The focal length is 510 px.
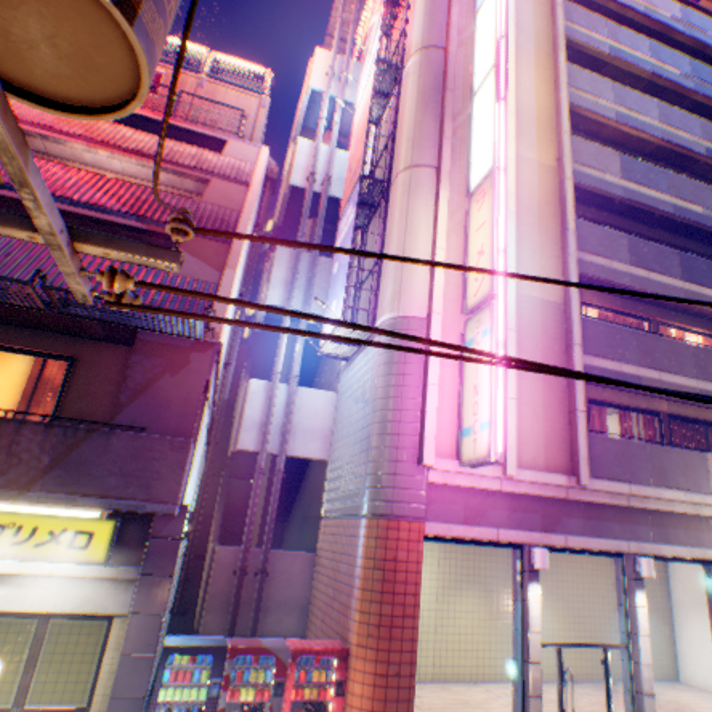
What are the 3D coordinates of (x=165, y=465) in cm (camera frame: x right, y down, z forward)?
(-312, 181, 908)

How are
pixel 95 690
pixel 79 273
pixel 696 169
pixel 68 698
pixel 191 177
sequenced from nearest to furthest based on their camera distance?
pixel 79 273
pixel 95 690
pixel 68 698
pixel 191 177
pixel 696 169

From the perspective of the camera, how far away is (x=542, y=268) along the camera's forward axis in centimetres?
1361

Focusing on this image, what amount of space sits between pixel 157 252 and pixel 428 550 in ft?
57.4

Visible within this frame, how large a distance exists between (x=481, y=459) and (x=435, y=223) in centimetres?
615

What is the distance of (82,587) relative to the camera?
909 centimetres

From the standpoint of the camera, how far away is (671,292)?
14454mm

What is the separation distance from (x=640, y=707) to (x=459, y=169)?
13.6 meters

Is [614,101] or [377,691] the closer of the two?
[377,691]

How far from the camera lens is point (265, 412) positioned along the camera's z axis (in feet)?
51.3

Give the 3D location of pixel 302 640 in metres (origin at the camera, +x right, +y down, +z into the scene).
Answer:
(-1.00, 5.64, 10.73)

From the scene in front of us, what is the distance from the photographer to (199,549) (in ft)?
67.3

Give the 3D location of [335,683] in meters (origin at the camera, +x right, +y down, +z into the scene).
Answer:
(-0.31, 6.16, 10.14)

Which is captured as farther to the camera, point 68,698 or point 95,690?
point 68,698

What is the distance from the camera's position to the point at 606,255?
46.5ft

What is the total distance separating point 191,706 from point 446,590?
33.1 feet

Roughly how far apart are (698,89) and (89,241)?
23258 millimetres

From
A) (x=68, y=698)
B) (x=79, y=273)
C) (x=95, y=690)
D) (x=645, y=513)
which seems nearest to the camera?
(x=79, y=273)

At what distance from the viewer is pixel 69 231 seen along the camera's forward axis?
2688 millimetres

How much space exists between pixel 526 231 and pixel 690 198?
7040 mm

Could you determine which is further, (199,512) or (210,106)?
(210,106)

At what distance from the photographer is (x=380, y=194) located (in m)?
15.2

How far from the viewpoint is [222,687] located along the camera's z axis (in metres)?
9.70
